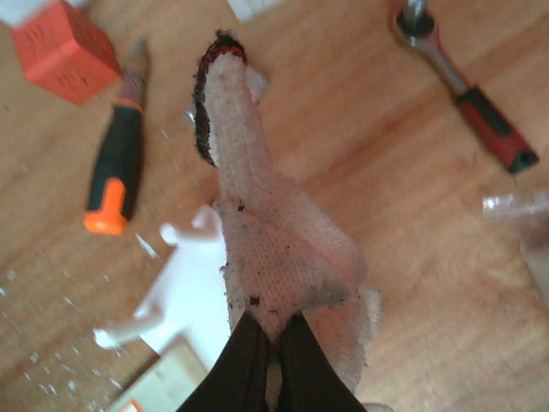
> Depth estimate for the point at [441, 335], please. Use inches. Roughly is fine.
9 in
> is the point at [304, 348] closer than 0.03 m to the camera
no
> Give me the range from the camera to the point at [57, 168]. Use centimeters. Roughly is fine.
34 cm
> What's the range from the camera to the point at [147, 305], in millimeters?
271 mm
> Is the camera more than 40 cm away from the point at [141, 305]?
no
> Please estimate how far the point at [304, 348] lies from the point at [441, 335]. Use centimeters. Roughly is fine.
20 cm
